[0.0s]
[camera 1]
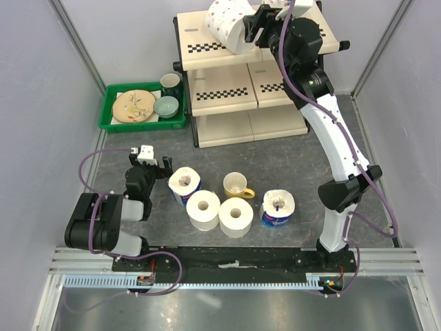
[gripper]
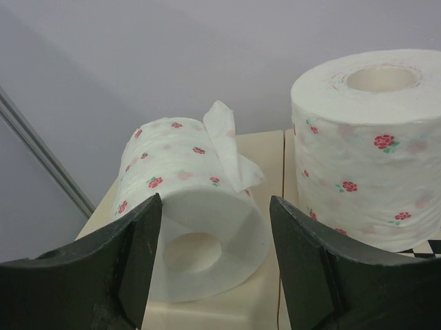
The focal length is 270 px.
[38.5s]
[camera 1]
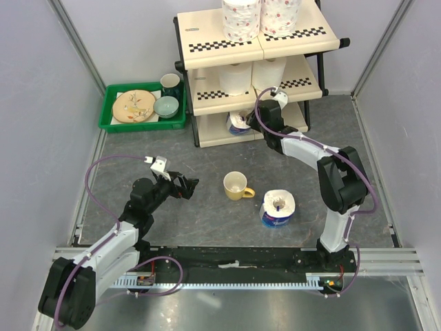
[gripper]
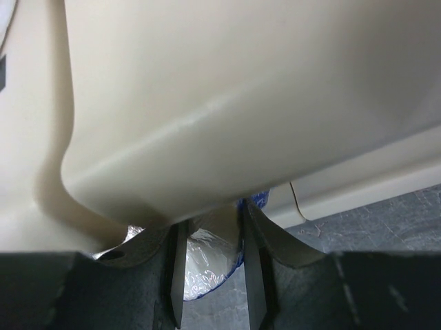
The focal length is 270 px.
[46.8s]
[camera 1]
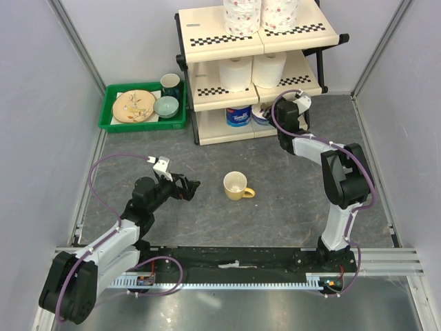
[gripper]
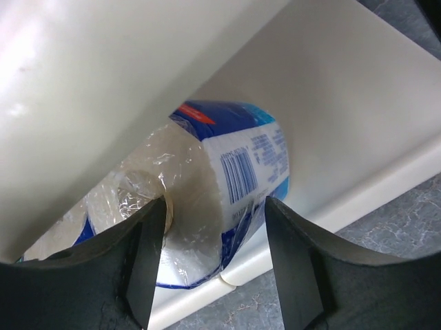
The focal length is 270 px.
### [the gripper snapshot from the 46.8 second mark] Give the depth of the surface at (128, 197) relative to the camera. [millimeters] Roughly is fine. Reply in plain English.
152 mm, roughly.

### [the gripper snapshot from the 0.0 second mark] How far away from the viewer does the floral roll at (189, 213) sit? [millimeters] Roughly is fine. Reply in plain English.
160 mm from the camera.

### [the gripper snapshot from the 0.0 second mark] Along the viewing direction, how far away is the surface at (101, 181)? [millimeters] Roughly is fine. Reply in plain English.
Around 725 mm.

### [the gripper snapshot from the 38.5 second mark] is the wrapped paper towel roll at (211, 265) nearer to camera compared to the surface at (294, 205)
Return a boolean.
True

